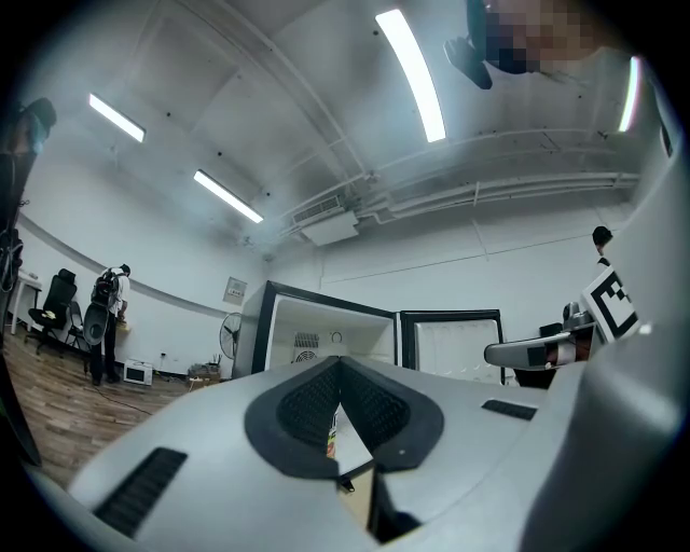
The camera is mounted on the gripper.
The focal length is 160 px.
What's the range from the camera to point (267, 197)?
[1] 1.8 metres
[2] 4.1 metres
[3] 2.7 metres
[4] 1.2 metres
[3] 2.7 metres
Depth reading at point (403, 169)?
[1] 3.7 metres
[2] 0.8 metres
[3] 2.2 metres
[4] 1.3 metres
[3] 2.2 metres
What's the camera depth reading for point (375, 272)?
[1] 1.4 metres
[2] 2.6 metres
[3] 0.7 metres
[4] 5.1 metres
[2] 2.6 metres
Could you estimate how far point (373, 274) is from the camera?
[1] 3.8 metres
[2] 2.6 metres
[2] 2.6 metres
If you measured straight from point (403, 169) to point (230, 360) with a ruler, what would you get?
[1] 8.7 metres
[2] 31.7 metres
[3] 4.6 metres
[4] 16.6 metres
[3] 4.6 metres
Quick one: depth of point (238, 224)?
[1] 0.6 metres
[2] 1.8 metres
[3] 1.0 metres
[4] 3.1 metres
[4] 3.1 metres
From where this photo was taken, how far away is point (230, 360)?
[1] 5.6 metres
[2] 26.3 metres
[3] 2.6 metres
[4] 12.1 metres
[3] 2.6 metres
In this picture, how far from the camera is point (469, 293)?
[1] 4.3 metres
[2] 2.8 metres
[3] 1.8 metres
[3] 1.8 metres
